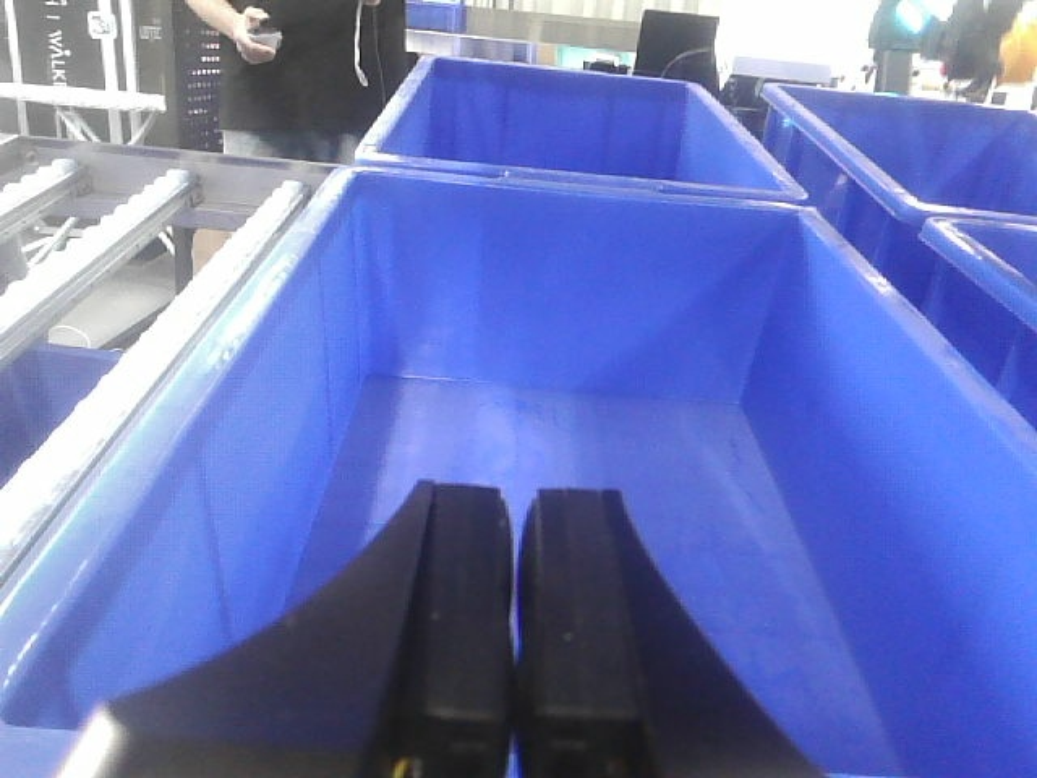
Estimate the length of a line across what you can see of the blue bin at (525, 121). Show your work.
Real size ≈ 33.8 cm
Opposite edges: (387, 109), (758, 143)
Size in pixels = √((758 − 387)² + (143 − 109)²) = 373 px
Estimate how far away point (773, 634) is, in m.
0.442
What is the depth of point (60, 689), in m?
0.212
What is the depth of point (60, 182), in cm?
97.5
